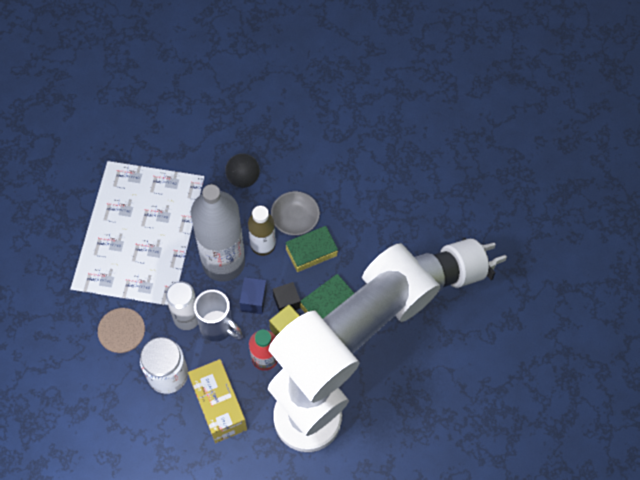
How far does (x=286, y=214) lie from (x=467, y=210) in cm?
38.0

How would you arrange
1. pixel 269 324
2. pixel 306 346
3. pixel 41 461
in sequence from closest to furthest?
1. pixel 306 346
2. pixel 41 461
3. pixel 269 324

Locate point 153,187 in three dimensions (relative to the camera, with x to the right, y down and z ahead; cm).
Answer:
(-35.1, -11.1, 207.8)

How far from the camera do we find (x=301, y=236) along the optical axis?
2001mm

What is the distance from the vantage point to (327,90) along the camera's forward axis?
218.5 centimetres

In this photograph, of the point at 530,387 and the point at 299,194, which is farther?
the point at 299,194

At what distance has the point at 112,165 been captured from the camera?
2098mm

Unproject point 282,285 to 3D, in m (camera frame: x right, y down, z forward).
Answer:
(-0.074, 0.090, 1.946)

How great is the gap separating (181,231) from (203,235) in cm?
24.8

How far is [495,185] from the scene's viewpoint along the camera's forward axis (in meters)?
2.095

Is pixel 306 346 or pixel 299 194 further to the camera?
pixel 299 194

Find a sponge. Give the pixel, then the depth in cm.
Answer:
(327,297), 194.5 cm

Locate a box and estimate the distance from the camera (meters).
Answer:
[218,401], 1.806 meters

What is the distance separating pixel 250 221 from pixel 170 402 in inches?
14.97

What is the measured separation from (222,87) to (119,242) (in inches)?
16.76

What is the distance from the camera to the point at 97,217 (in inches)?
80.58

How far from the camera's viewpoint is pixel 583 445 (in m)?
1.870

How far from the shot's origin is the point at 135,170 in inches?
82.43

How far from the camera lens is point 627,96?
2.193 metres
